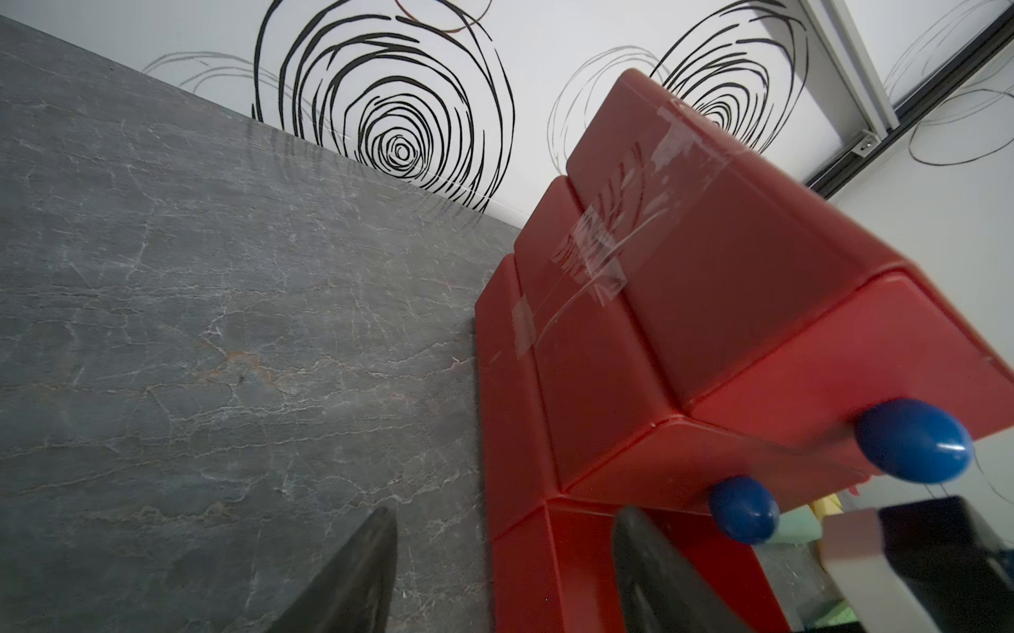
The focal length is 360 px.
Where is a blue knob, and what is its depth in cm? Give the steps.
Position in the image: (741, 502)
Edge pixels: (718, 525), (770, 494)
Apparent span = √((770 - 718)² + (525 - 494)²) = 61 px
True span ≈ 3.0 cm
Distance from the camera = focal length · true span / apparent span = 360 · 3.0 / 61 = 17.7 cm
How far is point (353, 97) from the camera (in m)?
0.42
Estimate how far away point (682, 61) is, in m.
0.51
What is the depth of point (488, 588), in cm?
20.5
